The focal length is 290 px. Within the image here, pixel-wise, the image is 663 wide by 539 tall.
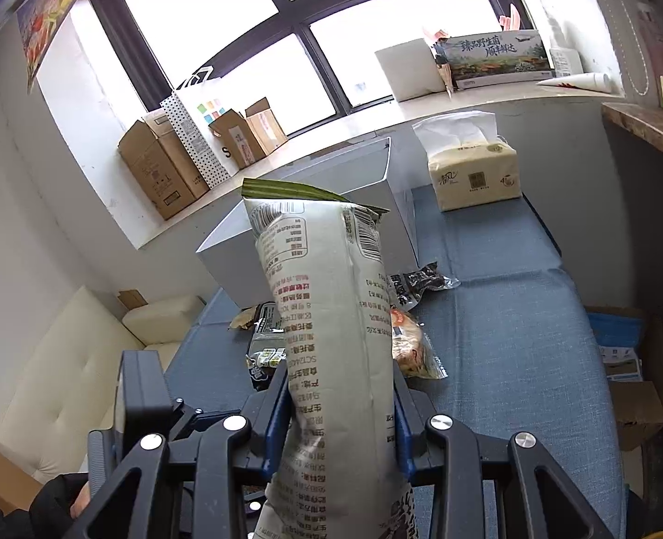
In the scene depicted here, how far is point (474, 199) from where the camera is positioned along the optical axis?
1.237 ft

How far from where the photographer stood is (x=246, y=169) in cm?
88.9

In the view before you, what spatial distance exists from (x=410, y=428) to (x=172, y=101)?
107.5 centimetres

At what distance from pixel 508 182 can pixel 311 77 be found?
0.901m

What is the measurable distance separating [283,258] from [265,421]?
5.1 centimetres

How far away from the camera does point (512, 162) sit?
1.050 ft

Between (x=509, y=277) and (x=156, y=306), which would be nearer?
(x=509, y=277)

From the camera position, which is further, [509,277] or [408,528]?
[509,277]

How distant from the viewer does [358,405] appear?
78 millimetres

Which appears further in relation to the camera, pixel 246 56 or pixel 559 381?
pixel 246 56

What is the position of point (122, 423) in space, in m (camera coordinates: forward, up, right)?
(0.107, -0.080, -0.114)

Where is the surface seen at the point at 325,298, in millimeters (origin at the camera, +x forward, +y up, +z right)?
(88, -9, -2)

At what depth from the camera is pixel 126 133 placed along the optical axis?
76.4cm

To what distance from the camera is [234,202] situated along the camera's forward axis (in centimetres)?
65.7

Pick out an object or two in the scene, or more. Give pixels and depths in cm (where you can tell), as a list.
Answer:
- white box (387, 197): 28.0 cm
- dark small packet (415, 283): 29.1 cm
- cream sofa (62, 374)
- tissue pack (473, 174): 35.2 cm
- tall grey-white snack bag (331, 346): 8.4 cm

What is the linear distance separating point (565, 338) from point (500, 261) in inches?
4.79

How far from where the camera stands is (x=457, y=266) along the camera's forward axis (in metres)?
0.305

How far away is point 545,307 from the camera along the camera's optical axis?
210 mm
